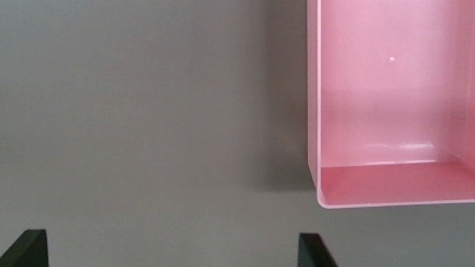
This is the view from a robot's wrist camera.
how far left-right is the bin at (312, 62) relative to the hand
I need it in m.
0.145 to the right
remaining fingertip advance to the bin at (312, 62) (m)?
0.359
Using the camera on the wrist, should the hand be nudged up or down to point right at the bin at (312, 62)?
up
